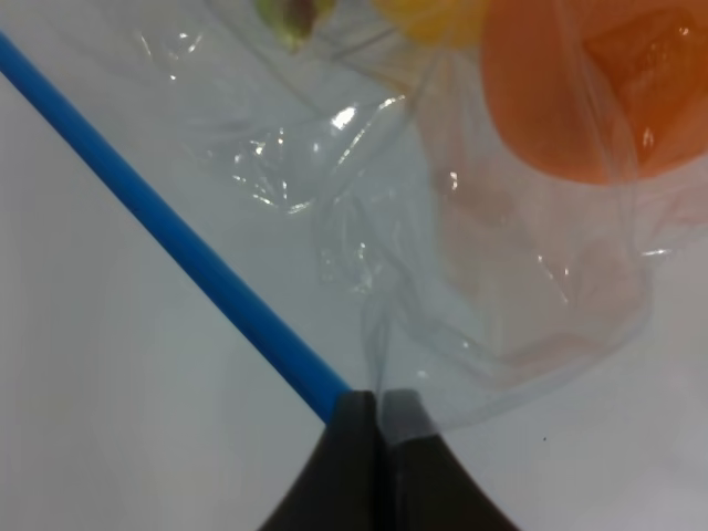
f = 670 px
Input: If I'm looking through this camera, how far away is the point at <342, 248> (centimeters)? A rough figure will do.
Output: approx. 28 cm
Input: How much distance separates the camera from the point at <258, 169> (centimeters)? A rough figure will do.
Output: approx. 31 cm
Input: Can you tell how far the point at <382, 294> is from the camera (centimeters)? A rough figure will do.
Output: approx. 27 cm
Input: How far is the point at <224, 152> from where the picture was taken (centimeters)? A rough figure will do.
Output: approx. 32 cm
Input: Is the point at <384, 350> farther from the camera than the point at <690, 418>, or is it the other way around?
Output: the point at <384, 350>
